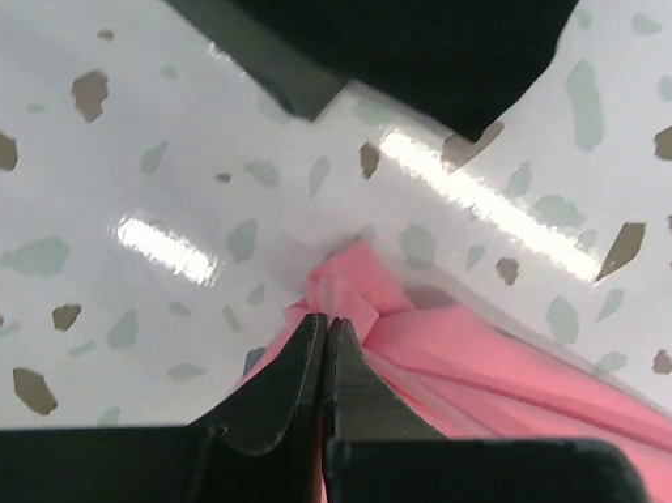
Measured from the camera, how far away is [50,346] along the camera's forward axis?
194 mm

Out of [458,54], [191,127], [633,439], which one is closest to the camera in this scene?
[458,54]

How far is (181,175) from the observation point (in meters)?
0.18

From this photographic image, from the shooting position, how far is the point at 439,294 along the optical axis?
0.636ft

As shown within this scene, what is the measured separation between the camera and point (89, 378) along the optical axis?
19.7cm

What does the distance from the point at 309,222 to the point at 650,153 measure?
5.12 inches

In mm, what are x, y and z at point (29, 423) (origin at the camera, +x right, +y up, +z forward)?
(-118, -67, 201)

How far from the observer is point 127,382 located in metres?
0.20

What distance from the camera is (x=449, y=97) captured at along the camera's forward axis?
0.451 feet

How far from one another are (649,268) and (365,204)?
0.12 meters

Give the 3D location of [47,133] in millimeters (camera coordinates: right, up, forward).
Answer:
(-100, 41, 178)

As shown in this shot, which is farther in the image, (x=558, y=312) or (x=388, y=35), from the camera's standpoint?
(x=558, y=312)

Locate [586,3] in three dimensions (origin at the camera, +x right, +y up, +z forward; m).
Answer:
(0.088, 0.087, 0.173)

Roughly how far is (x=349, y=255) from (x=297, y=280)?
0.072 feet

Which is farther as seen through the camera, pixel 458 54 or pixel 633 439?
pixel 633 439

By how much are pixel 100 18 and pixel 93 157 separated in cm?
4.6

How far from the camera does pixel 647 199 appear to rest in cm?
18.8

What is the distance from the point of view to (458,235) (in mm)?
189

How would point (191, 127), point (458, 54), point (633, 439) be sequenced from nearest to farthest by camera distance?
point (458, 54), point (191, 127), point (633, 439)

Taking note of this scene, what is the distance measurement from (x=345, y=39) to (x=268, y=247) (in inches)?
3.19

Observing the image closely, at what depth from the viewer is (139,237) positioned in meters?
0.19

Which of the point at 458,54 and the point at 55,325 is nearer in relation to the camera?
the point at 458,54

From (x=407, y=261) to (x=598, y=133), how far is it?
0.278ft
